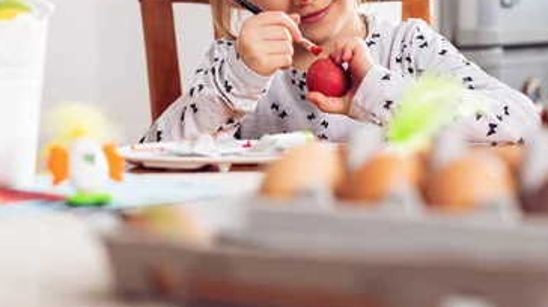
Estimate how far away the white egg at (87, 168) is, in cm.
74.8
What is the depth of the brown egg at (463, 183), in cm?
45.4
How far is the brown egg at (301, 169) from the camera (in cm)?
49.2
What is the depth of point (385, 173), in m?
0.47
